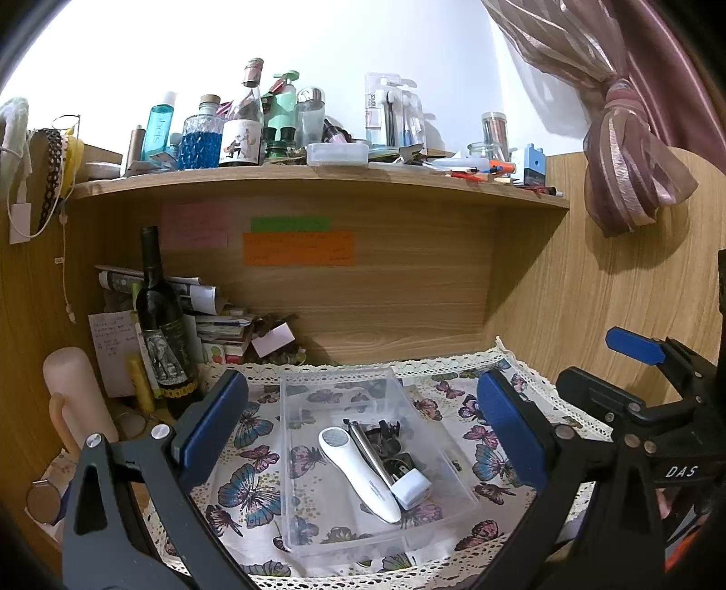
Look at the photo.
Q: is the point at (169, 99) more distant from the lens than the small white block at (409, 487)
True or false?
A: true
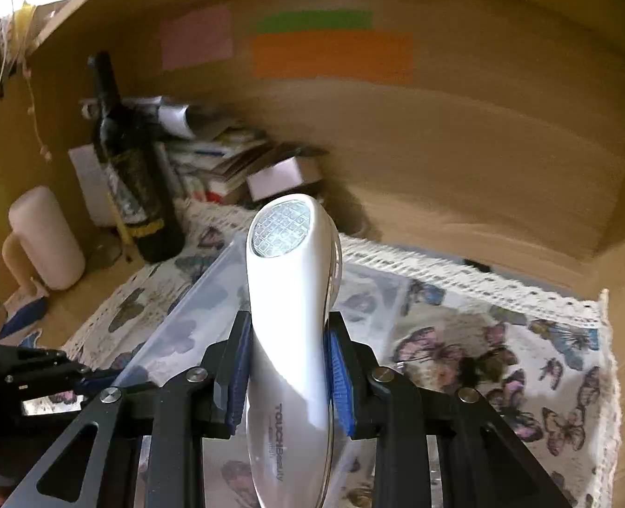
Q: is the point at (169, 153) more distant from the lens than the point at (103, 70)
True or false?
A: true
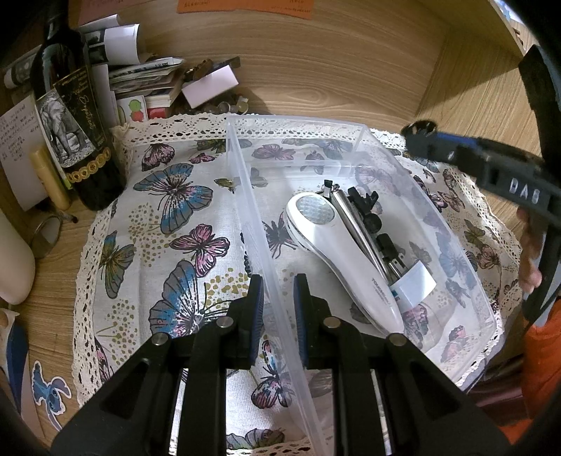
Q: is the point at (412, 120) more distant from the lens than the point at (122, 306)
True or false?
A: true
